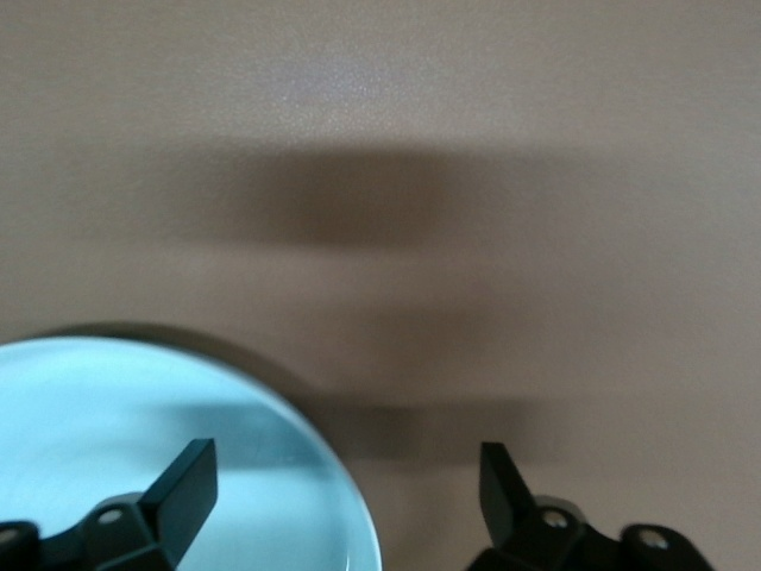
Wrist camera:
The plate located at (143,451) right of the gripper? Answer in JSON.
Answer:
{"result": false}
